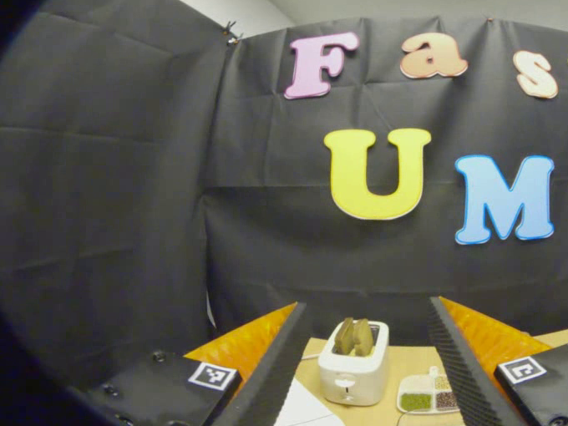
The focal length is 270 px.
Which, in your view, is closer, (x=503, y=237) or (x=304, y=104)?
(x=503, y=237)

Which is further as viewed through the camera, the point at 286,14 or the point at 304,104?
the point at 286,14

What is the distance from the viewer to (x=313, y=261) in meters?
0.919

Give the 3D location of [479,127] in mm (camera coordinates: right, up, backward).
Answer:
(618, 315, -649)

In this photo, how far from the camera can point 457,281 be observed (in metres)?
0.705

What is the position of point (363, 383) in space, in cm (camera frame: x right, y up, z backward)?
(12.9, -41.5, -43.7)

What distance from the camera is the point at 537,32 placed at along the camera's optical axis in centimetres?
45.1

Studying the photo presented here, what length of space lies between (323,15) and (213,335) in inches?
131.86

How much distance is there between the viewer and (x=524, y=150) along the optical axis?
22.58 inches

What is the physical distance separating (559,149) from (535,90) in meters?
0.273

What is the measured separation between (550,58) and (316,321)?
153.7 cm

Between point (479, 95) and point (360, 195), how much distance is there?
1.930 feet

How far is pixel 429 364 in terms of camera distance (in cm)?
59.0

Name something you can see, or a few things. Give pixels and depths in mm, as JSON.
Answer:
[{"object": "toaster", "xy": [354, 370], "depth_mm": 454}]

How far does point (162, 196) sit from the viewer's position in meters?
0.978

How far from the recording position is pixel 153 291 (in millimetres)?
921

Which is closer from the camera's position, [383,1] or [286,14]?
[383,1]

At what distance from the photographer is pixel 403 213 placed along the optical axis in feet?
2.553
